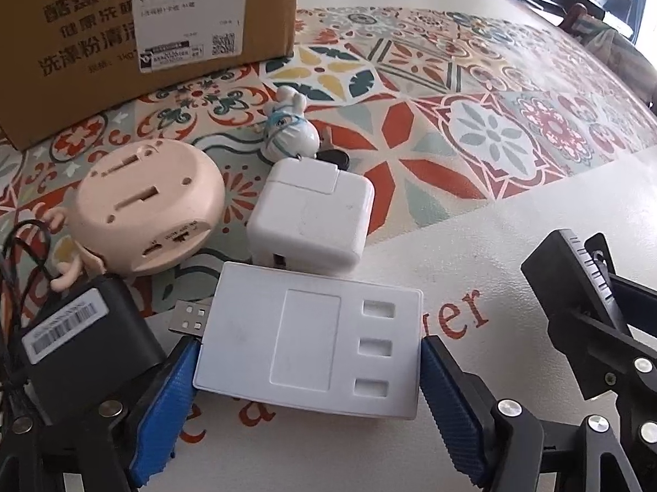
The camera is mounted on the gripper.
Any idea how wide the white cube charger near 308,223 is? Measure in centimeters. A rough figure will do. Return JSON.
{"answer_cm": 4}
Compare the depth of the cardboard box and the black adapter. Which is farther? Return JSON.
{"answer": "cardboard box"}
